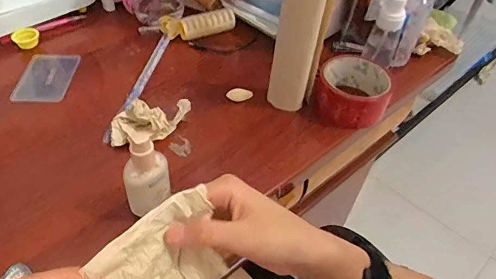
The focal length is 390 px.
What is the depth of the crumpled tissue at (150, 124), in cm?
46.6
